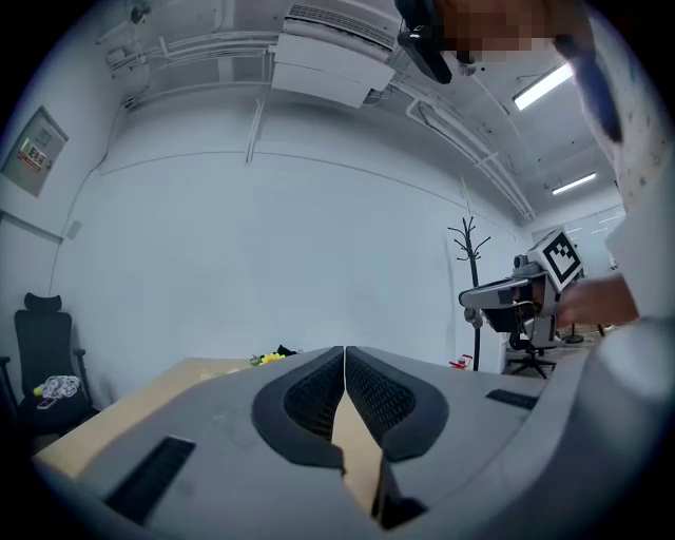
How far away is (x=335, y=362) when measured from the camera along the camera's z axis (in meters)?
0.096

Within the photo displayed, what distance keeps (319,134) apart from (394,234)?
1117mm

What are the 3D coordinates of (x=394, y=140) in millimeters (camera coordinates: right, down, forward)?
(637, -1515, 1522)

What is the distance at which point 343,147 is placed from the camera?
4.012 ft

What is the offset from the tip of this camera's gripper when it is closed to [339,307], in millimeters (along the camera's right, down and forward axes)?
(-18, 184, 873)

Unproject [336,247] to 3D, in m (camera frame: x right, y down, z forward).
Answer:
(-0.024, -0.146, 1.040)

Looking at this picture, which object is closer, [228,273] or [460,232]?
[228,273]

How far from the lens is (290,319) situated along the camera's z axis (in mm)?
872

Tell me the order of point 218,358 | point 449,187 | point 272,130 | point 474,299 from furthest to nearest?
point 449,187, point 272,130, point 218,358, point 474,299

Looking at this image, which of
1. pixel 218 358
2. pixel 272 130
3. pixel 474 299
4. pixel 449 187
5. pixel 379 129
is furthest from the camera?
pixel 449 187

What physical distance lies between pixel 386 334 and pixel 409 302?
1.054 feet

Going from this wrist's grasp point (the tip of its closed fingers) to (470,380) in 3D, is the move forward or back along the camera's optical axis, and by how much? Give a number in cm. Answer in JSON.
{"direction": "back", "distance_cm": 6.1}

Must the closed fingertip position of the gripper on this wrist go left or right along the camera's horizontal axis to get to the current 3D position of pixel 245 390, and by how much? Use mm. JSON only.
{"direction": "left", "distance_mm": 49}

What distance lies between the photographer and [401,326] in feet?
3.685

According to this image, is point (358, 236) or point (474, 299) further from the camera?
point (358, 236)

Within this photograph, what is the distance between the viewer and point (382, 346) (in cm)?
104.5

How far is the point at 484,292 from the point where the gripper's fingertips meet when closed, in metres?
0.208

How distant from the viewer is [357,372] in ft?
0.312

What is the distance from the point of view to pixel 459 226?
164.0cm

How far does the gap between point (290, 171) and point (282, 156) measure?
0.528 feet

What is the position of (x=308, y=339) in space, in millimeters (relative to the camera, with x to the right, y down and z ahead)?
(-189, 411, 887)

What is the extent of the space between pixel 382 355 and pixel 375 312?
1.024 meters

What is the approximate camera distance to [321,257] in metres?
0.992

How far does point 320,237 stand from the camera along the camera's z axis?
1.010 meters

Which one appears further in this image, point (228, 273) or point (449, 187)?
point (449, 187)

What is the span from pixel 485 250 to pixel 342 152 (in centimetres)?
212.6

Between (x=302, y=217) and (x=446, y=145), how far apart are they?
284.3 cm
